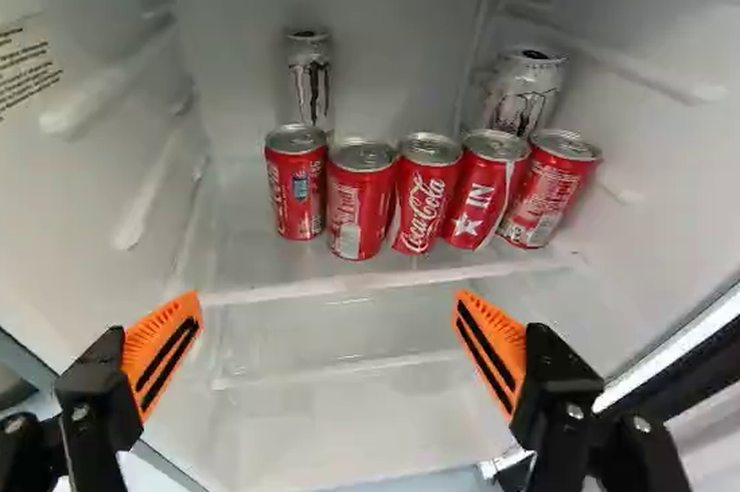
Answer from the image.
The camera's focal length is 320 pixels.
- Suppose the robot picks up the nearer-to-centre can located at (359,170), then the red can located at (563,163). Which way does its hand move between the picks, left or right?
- right
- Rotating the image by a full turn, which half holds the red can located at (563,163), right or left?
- right
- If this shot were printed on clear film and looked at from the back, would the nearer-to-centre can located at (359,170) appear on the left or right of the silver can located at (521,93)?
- right
